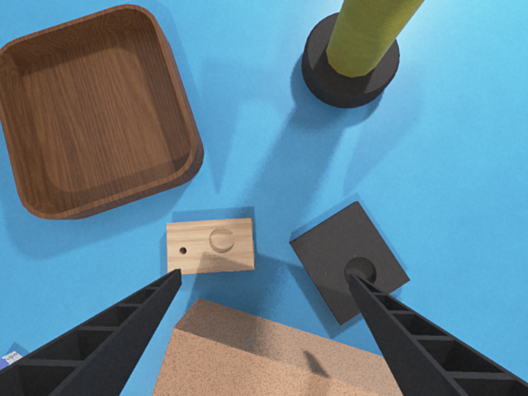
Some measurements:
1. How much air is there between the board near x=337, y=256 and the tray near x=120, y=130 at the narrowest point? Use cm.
11.1
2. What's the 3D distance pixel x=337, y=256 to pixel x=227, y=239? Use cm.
10.1
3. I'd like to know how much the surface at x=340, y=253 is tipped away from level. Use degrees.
0
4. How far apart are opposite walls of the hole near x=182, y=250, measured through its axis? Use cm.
0.7
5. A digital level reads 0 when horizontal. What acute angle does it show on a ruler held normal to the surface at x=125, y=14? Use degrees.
0
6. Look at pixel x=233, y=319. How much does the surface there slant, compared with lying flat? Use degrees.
90
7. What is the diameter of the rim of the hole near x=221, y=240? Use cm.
2.3
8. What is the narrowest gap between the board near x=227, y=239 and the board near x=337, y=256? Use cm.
3.3
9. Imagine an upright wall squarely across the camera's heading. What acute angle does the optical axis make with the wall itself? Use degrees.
6
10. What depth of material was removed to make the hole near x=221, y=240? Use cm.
0.4
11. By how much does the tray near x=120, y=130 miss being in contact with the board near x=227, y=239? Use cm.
3.2
